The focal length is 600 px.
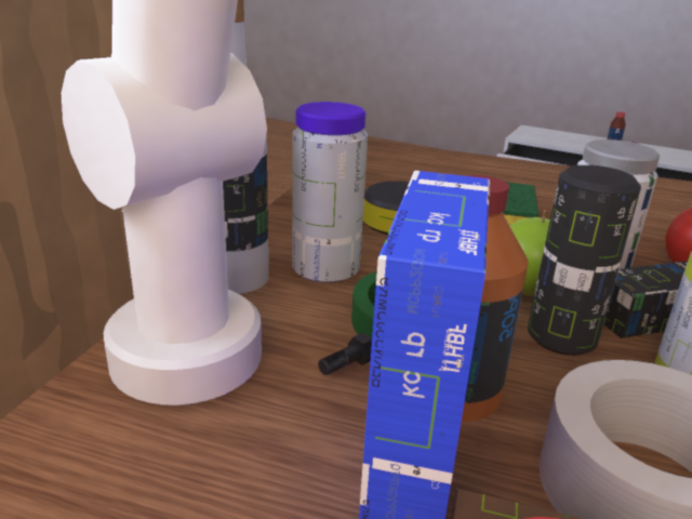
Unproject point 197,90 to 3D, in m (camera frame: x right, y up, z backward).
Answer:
(-0.077, 0.088, -0.314)

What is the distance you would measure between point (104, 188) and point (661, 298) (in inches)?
16.05

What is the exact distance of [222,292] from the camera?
39.1 centimetres

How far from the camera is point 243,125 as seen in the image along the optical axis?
345 mm

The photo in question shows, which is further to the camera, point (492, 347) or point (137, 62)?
point (492, 347)

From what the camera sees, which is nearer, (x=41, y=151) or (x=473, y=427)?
(x=473, y=427)

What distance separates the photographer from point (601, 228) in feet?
1.320

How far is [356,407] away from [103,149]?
0.216 meters

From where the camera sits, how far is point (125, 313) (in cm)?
41.4

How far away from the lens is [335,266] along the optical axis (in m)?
0.523

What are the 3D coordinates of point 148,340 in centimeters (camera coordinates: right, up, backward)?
(-12.6, -5.2, -38.7)

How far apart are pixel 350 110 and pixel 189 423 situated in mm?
269

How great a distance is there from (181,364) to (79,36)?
0.466 metres

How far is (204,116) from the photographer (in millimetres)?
326

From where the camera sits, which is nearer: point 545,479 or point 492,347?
point 545,479

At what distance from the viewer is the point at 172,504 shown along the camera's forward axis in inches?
12.42

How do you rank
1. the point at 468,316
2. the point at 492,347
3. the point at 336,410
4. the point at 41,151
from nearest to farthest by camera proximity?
the point at 468,316
the point at 492,347
the point at 336,410
the point at 41,151

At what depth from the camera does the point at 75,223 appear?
2.317ft

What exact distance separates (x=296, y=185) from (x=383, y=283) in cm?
30.6

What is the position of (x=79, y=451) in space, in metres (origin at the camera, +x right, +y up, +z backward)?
(-0.153, -0.110, -0.346)

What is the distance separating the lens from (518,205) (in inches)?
25.13

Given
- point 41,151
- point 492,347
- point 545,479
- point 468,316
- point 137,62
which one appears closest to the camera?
point 468,316

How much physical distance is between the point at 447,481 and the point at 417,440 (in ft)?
0.075
